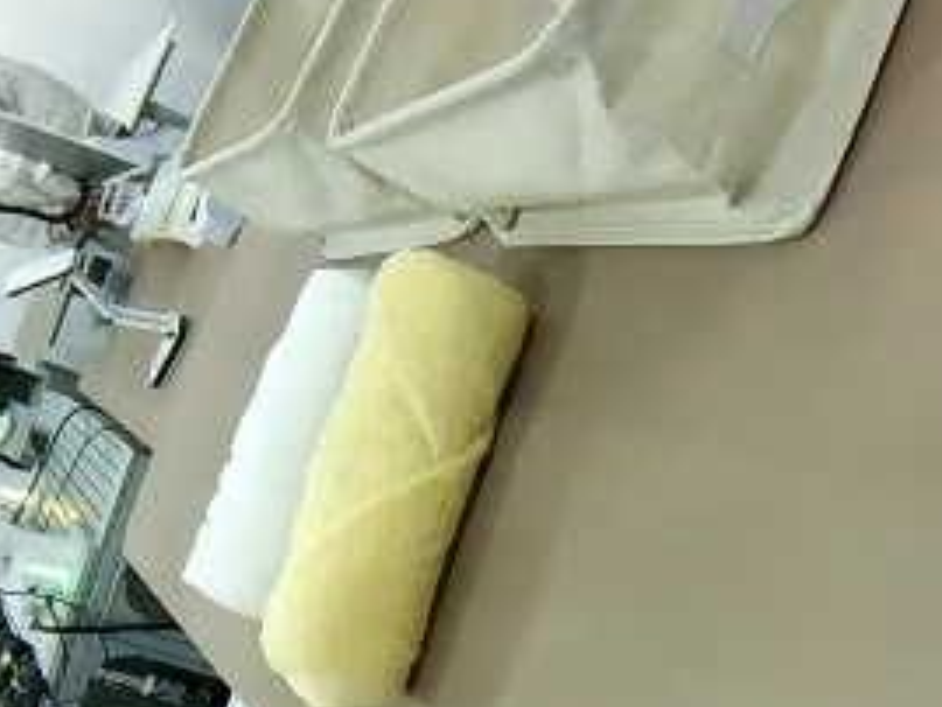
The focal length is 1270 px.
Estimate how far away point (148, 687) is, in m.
2.034
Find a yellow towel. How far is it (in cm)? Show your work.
Position in the image: (414, 411)
Edge pixels: (312, 459), (461, 509)
Apparent size = sqrt((461 - 312)^2 + (509 - 459)^2) = 157 px
True size ≈ 7.8 cm
Distance from the camera = focal length * true size / apparent size = 1270 * 7.8 / 157 = 63.1 cm
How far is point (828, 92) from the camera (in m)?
0.463
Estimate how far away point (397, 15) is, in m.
0.648
